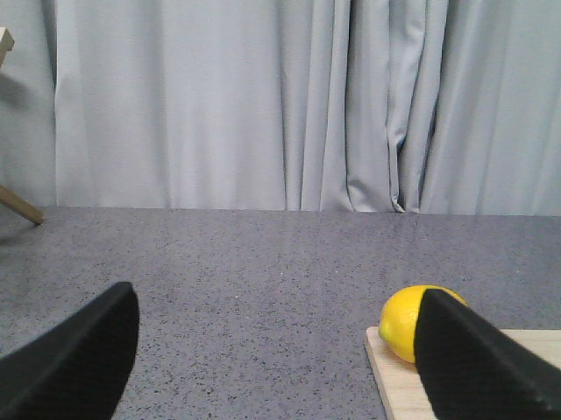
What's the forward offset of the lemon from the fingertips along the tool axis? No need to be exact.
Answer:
Around 9 inches.
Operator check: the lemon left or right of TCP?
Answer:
Right.
